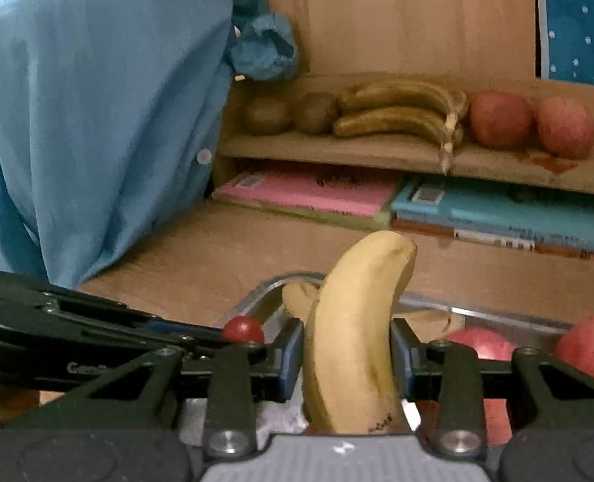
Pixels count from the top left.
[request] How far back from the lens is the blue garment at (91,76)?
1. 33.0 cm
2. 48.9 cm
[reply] 1
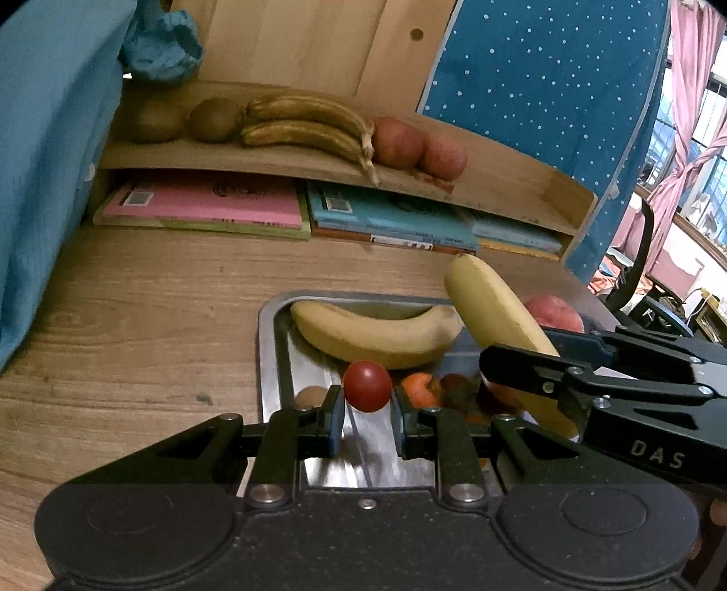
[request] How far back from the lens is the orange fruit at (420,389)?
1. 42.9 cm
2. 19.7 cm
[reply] 2
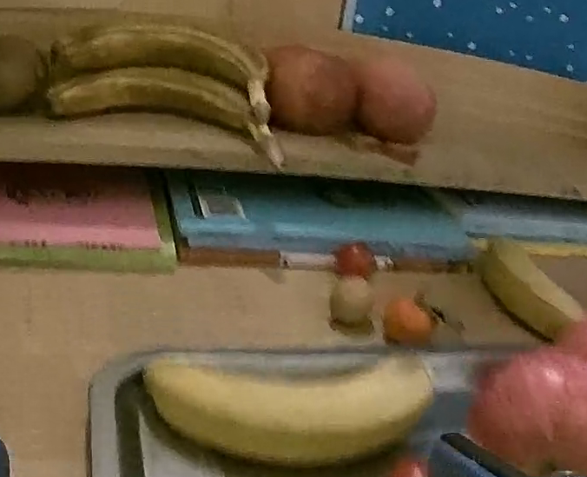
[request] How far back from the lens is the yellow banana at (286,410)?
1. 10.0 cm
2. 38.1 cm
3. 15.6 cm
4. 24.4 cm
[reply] 4
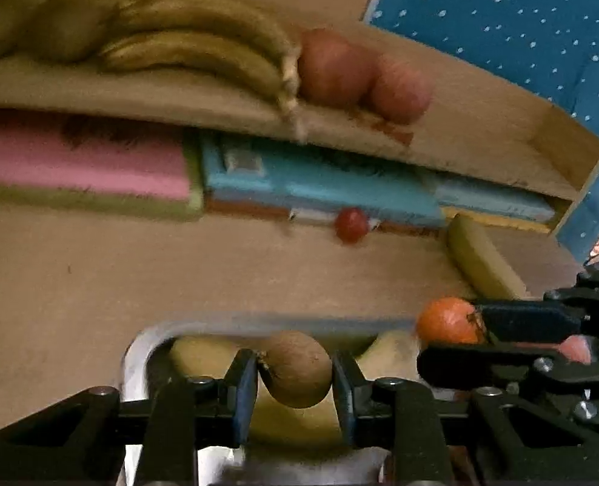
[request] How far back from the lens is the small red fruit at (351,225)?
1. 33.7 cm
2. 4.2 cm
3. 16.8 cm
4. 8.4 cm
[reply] 1
